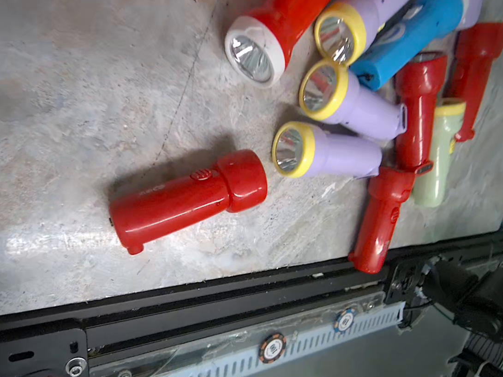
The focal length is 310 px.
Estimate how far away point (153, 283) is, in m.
0.280
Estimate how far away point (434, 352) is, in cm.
66.1
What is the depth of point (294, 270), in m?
0.363
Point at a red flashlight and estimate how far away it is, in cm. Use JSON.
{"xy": [149, 213], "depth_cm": 22.2}
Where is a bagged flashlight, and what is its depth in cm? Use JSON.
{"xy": [309, 152], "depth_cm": 26.5}
